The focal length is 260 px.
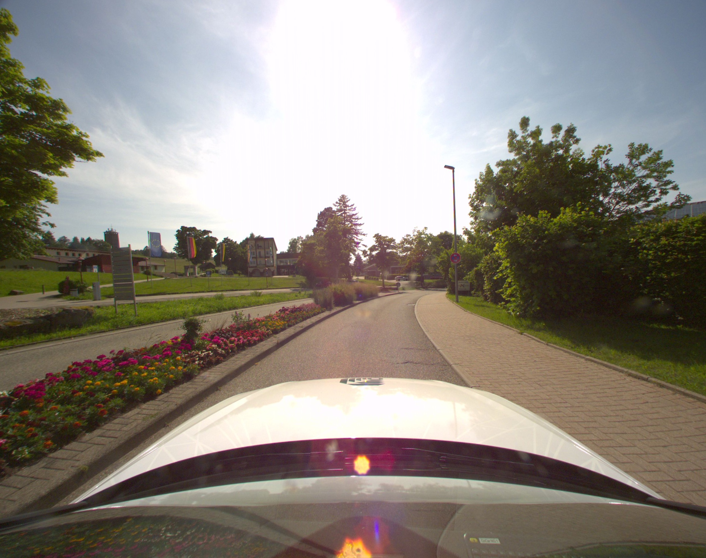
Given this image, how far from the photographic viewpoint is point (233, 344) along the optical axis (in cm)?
528

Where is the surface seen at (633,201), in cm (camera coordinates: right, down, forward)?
(963, -261, 925)

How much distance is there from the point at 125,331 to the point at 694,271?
15.1 m

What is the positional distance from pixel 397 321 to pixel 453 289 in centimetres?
1660

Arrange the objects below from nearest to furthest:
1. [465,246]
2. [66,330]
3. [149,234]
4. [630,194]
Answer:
[66,330] < [630,194] < [465,246] < [149,234]

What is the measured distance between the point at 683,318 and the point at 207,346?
9.90 m

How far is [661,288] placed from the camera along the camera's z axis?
6.00m

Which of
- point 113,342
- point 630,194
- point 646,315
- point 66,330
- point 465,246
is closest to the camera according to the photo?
point 646,315

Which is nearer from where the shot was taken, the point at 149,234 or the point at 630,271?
the point at 630,271

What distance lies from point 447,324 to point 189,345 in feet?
22.3

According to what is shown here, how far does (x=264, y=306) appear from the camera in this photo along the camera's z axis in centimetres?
1697

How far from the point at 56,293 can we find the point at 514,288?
42916 millimetres

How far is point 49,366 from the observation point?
16.9 ft

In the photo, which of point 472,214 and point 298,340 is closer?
point 298,340

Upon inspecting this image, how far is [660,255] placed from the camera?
601 cm

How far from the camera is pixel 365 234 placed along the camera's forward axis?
73770 mm

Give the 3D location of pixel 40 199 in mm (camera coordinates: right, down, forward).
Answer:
(-10460, -2529, 8695)

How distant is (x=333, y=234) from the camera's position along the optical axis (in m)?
30.2

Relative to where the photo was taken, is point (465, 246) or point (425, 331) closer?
point (425, 331)

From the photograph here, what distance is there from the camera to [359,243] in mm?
68559

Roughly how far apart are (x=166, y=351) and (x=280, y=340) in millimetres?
2471

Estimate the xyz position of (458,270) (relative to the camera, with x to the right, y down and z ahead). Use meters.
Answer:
(8.42, -0.58, 22.17)

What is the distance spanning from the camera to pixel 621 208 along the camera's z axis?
34.9ft
